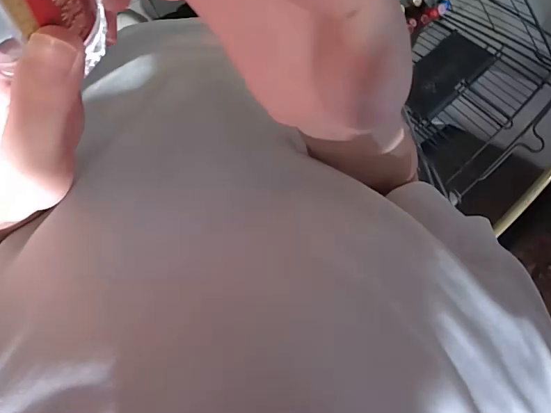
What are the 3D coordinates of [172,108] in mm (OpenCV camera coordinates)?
(-84, -81, 339)

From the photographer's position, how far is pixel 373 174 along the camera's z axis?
32.5 cm

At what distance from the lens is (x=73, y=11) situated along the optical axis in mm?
113

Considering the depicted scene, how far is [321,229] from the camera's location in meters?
0.254

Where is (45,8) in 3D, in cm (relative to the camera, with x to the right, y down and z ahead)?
(-6.4, -5.7, 10.0)

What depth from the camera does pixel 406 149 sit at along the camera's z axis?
35.2 cm

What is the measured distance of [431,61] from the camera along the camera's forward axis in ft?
3.220

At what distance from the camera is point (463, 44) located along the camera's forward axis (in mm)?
962

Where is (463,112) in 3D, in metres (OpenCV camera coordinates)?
(0.432, -0.185, 0.877)

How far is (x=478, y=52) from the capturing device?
3.065 feet

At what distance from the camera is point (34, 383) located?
0.172 meters

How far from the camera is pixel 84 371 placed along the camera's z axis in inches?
6.95
